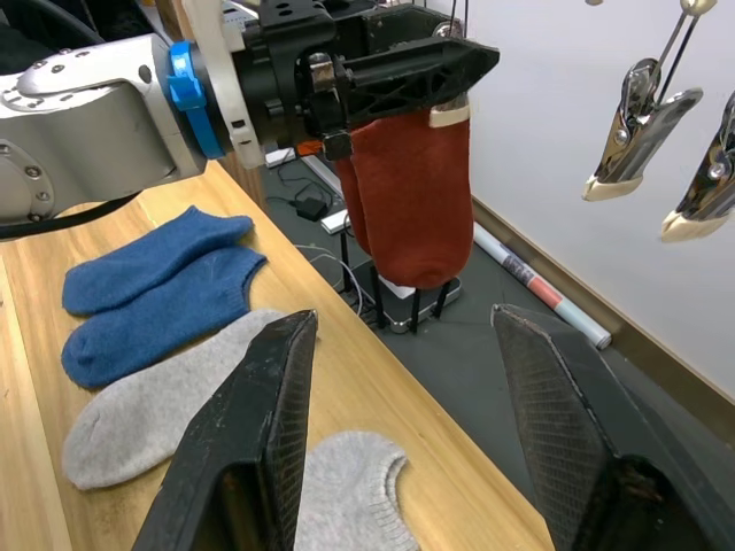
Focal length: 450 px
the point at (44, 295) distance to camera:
415 mm
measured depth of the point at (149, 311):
386 mm
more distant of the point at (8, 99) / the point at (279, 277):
The point at (279, 277)
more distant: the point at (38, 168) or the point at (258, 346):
The point at (38, 168)
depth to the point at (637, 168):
193 mm
